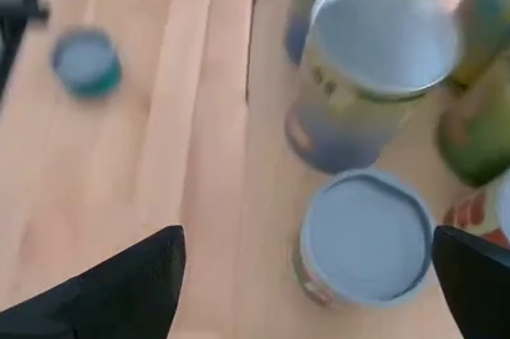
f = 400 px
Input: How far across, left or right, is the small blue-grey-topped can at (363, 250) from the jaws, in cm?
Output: From here, 2.9 centimetres right.
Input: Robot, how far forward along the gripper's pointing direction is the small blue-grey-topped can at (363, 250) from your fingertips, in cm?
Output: Around 6.6 centimetres forward.
